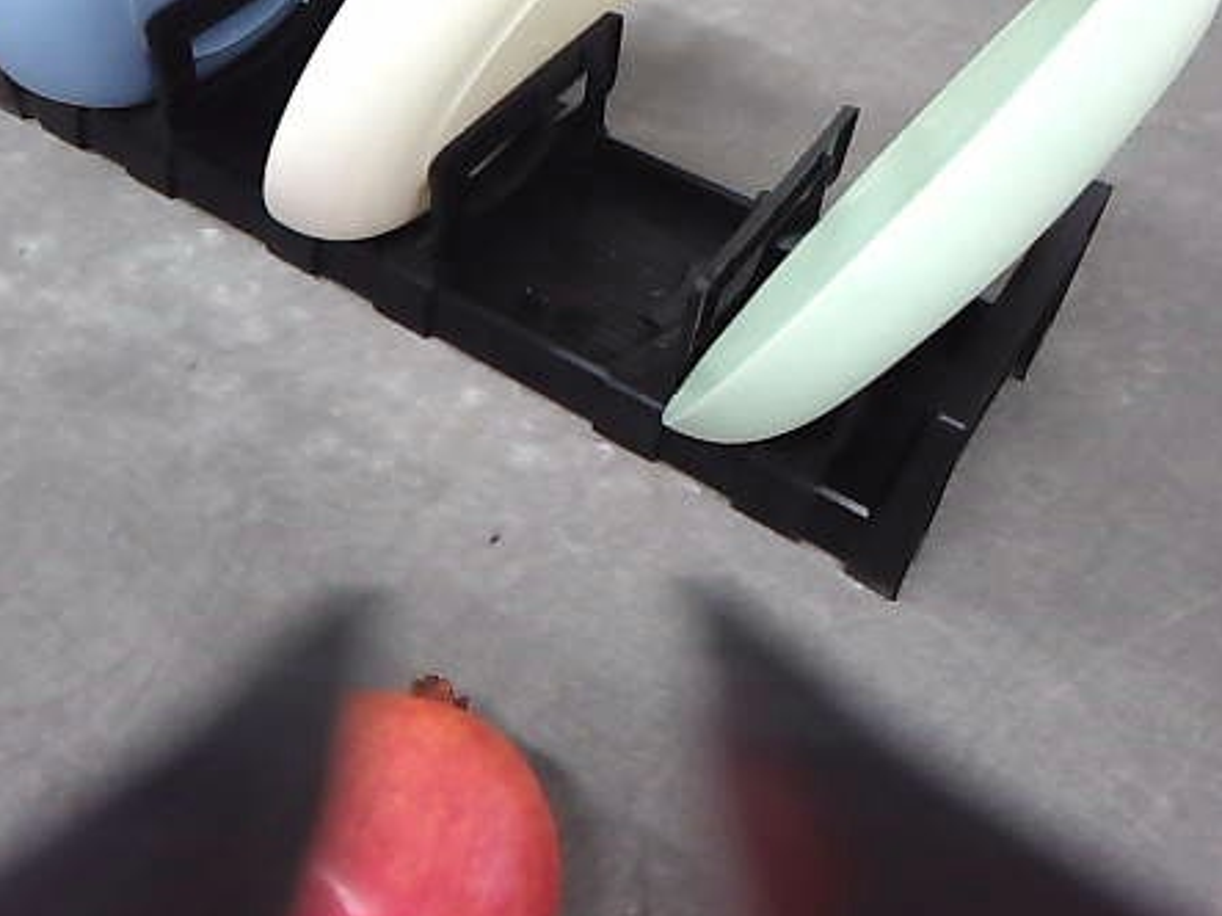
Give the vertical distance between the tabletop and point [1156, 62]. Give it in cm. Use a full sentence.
Point [1156, 62] is 16.5 cm above the tabletop.
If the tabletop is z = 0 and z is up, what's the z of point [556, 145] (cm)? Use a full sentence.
Measured up from the tabletop, point [556, 145] is at 2.3 cm.
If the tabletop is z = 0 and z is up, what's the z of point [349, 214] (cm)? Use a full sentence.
Measured up from the tabletop, point [349, 214] is at 6.4 cm.
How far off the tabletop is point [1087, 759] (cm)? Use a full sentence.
Point [1087, 759] is 0.0 cm above the tabletop.
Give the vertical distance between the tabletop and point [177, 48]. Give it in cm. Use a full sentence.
Measured up from the tabletop, point [177, 48] is at 6.1 cm.
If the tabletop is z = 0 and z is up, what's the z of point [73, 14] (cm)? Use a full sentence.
Point [73, 14] is 9.0 cm above the tabletop.
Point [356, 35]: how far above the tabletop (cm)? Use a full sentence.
Relative to the tabletop, the height of point [356, 35] is 13.7 cm.
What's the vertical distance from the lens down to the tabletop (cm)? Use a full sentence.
The camera is 32.0 cm above the tabletop.
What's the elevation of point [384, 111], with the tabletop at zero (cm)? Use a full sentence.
Point [384, 111] is 11.2 cm above the tabletop.
